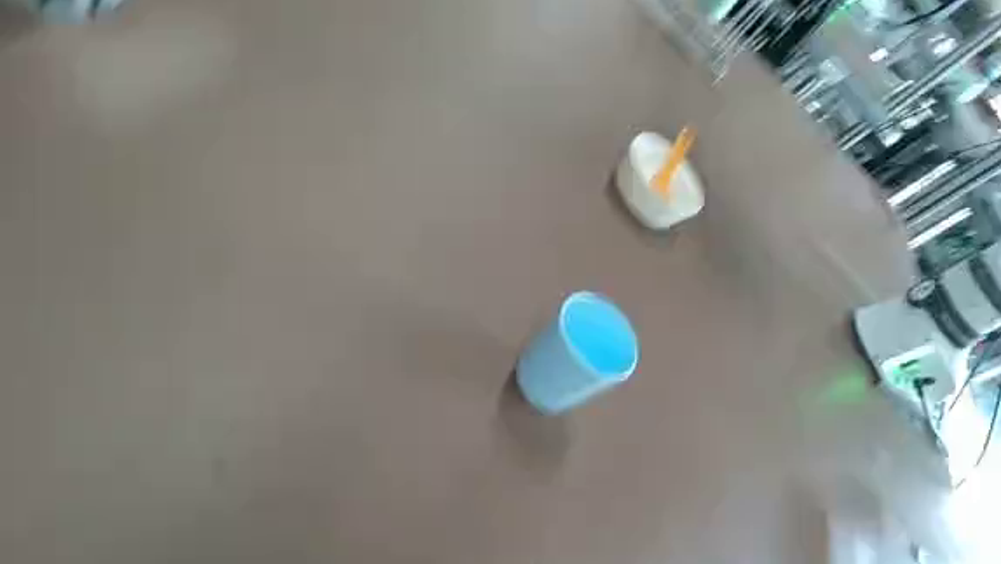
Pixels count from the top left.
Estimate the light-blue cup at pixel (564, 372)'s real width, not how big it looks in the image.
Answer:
The true width of the light-blue cup at pixel (564, 372) is 2.8 inches.
